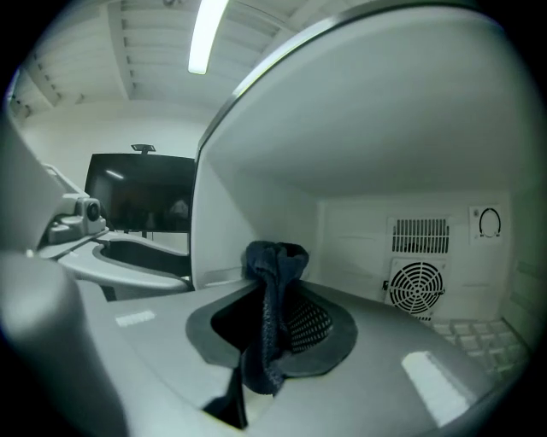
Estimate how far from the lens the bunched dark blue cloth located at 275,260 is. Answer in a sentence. The estimated depth of the bunched dark blue cloth located at 275,260 from the camera is 99 mm.
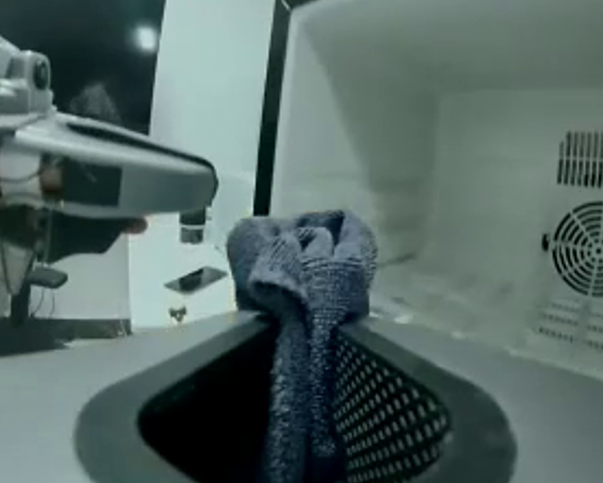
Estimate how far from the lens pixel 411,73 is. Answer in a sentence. The estimated depth of pixel 411,73 from the camera is 258 mm.
